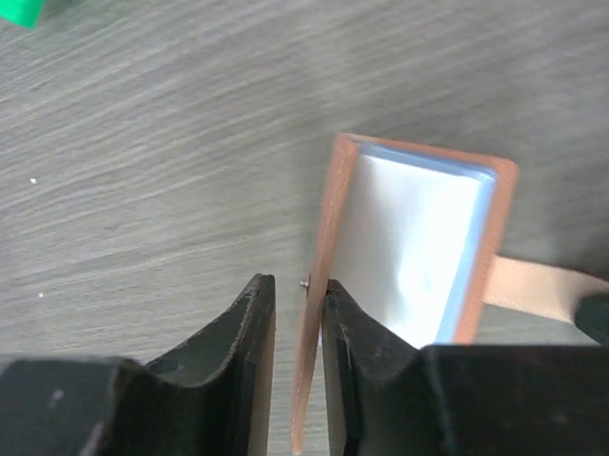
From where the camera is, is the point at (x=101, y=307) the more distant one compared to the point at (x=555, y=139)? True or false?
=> true
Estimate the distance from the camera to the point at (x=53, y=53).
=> Depth: 242 millimetres.
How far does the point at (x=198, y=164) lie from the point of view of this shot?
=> Roughly 224 millimetres.
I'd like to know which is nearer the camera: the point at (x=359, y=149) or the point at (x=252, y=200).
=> The point at (x=359, y=149) is in front.
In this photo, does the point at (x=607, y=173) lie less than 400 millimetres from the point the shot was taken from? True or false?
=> true
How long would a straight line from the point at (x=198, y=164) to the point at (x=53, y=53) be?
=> 110 millimetres
